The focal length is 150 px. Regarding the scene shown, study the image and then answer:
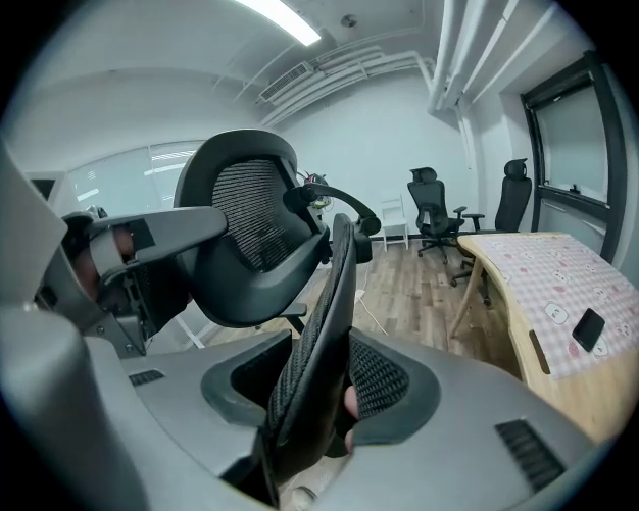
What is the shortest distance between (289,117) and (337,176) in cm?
154.1

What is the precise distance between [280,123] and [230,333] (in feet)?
11.976

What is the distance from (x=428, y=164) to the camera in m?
1.776

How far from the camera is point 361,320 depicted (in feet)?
4.135

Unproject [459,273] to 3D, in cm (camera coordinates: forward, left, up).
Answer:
(133.3, -152.4, -20.0)

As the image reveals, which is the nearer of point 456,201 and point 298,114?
point 456,201

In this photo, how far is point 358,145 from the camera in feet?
6.935

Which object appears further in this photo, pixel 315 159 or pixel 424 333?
pixel 315 159

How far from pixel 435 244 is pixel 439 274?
22.95 inches

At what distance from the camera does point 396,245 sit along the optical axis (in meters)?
2.382

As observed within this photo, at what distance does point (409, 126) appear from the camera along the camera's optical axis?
1.641 metres

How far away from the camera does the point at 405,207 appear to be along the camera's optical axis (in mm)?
2237

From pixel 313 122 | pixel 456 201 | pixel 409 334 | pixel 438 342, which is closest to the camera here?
pixel 438 342

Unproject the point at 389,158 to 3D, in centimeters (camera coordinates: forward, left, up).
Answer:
(200.8, -106.5, 147.7)

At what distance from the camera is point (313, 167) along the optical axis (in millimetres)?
2628

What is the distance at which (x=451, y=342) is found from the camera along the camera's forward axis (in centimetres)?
79.5

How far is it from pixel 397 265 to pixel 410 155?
1.632m
